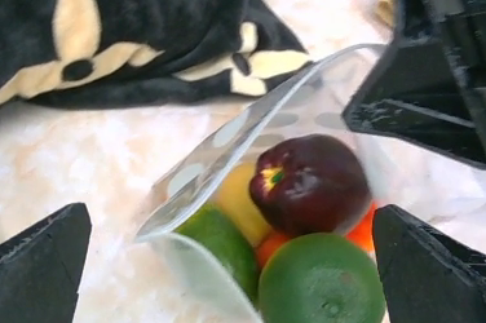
<question>which way should the gripper go, right or left, to give the food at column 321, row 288 more room?</question>
<answer>left</answer>
<question>If the robot moves its gripper to the right, does the gripper move away from the dark red toy apple? True or false?</question>
<answer>false</answer>
<question>Would a 2 centimeters forward shift leave the gripper's fingertips beyond the food? True or false?</question>
<answer>false</answer>
